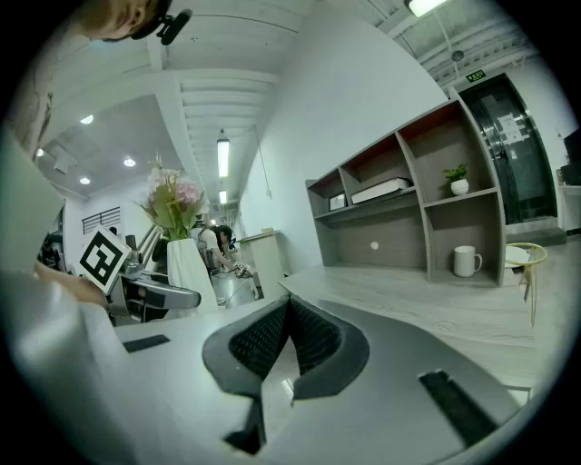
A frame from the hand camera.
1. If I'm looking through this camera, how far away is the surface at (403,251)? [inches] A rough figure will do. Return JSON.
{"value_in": 21}
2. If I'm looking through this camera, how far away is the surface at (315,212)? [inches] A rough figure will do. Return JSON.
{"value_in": 35}
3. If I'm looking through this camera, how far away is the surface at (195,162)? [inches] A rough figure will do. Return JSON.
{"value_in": 87}
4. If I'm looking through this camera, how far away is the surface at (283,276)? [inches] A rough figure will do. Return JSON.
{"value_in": 59}
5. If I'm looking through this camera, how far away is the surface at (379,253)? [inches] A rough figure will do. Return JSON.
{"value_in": 26}
